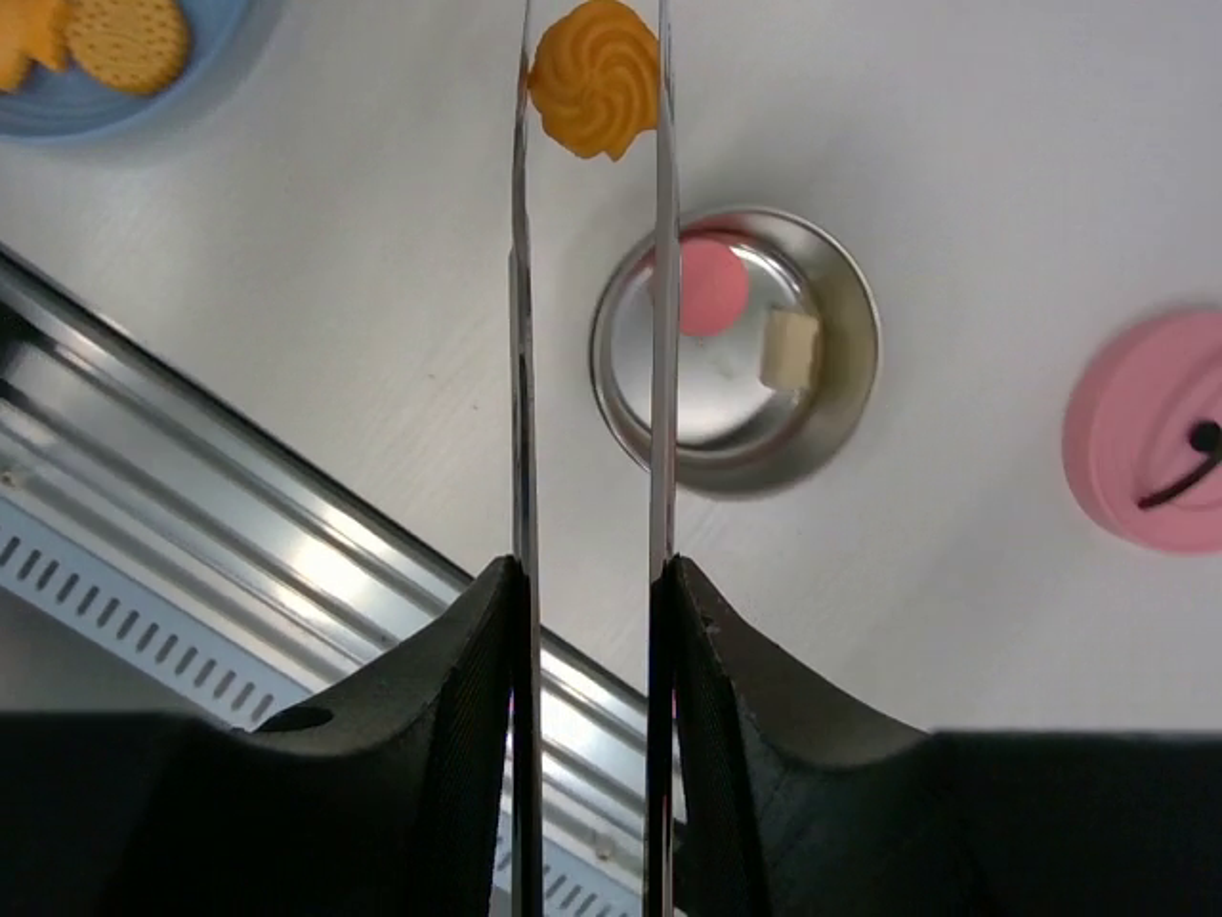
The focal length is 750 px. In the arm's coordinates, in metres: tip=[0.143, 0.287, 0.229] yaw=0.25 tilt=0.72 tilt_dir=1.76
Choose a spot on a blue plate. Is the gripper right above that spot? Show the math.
Blue plate: pixel (58, 106)
Where the gripper would land: (571, 438)
Offset right in the image ≈ -0.221 m
Offset up in the image ≈ 0.144 m
Image right, in the arm's axes = (cos(yaw), sin(yaw)) = (cos(0.25), sin(0.25)) = (0.969, 0.247)
Image up, in the arm's axes = (-sin(yaw), cos(yaw)) = (-0.247, 0.969)
Move = offset right × image right + offset up × image up = -0.221 × (0.969, 0.247) + 0.144 × (-0.247, 0.969) = (-0.250, 0.085) m
New position = tip + move = (0.143, 0.287) + (-0.250, 0.085) = (-0.107, 0.372) m
Length of the move = √((-0.250)² + 0.085²) = 0.264 m
Lined up (within 0.02 m)? 0.264 ≥ 0.02, so no
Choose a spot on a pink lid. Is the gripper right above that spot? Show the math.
Pink lid: pixel (1152, 386)
Where the gripper would land: (571, 438)
Offset right in the image ≈ 0.281 m
Offset up in the image ≈ 0.028 m
Image right, in the arm's axes = (cos(yaw), sin(yaw)) = (cos(0.25), sin(0.25)) = (0.969, 0.247)
Image up, in the arm's axes = (-sin(yaw), cos(yaw)) = (-0.247, 0.969)
Move = offset right × image right + offset up × image up = 0.281 × (0.969, 0.247) + 0.028 × (-0.247, 0.969) = (0.265, 0.097) m
New position = tip + move = (0.143, 0.287) + (0.265, 0.097) = (0.408, 0.384) m
Length of the move = √(0.265² + 0.097²) = 0.282 m
Lined up (within 0.02 m)? 0.282 ≥ 0.02, so no
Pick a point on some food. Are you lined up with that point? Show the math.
Food: pixel (596, 58)
Where the gripper would land: (571, 438)
Offset right in the image ≈ 0.003 m
Offset up in the image ≈ 0.118 m
Image right, in the arm's axes = (cos(yaw), sin(yaw)) = (cos(0.25), sin(0.25)) = (0.969, 0.247)
Image up, in the arm's axes = (-sin(yaw), cos(yaw)) = (-0.247, 0.969)
Move = offset right × image right + offset up × image up = 0.003 × (0.969, 0.247) + 0.118 × (-0.247, 0.969) = (-0.026, 0.115) m
New position = tip + move = (0.143, 0.287) + (-0.026, 0.115) = (0.117, 0.402) m
Length of the move = √((-0.026)² + 0.115²) = 0.118 m
Lined up (within 0.02 m)? 0.118 ≥ 0.02, so no
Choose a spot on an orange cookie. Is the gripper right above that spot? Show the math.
Orange cookie: pixel (128, 42)
Where the gripper would land: (571, 438)
Offset right in the image ≈ -0.184 m
Offset up in the image ≈ 0.167 m
Image right, in the arm's axes = (cos(yaw), sin(yaw)) = (cos(0.25), sin(0.25)) = (0.969, 0.247)
Image up, in the arm's axes = (-sin(yaw), cos(yaw)) = (-0.247, 0.969)
Move = offset right × image right + offset up × image up = -0.184 × (0.969, 0.247) + 0.167 × (-0.247, 0.969) = (-0.220, 0.116) m
New position = tip + move = (0.143, 0.287) + (-0.220, 0.116) = (-0.077, 0.403) m
Length of the move = √((-0.220)² + 0.116²) = 0.249 m
Lined up (within 0.02 m)? 0.249 ≥ 0.02, so no
